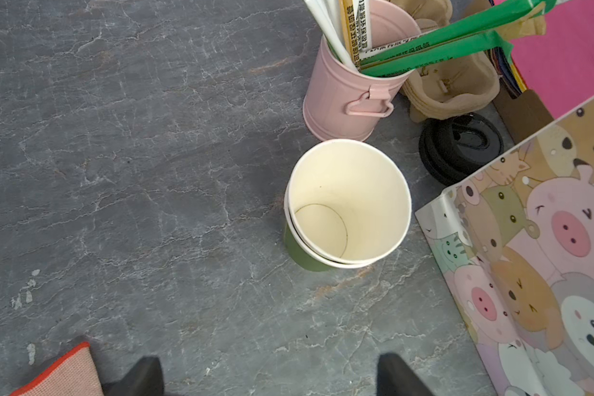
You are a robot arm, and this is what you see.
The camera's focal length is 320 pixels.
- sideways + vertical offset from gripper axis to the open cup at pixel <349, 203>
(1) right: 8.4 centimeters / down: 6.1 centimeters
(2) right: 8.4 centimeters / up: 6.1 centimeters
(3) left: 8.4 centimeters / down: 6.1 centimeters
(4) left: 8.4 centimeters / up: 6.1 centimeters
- 1
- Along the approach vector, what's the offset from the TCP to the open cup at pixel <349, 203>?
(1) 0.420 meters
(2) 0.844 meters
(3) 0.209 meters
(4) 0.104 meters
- 3
